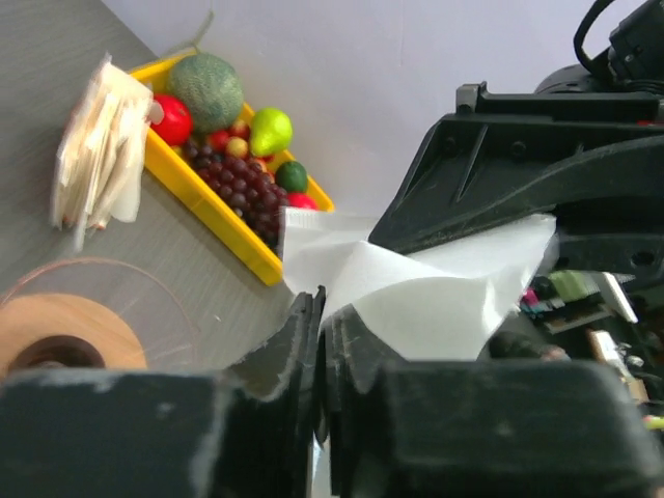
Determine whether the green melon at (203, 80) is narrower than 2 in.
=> No.
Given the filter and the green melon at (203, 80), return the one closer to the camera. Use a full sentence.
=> Of the filter and the green melon at (203, 80), the lower depth value goes to the filter.
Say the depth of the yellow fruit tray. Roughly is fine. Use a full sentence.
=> The yellow fruit tray is at a depth of 22 in.
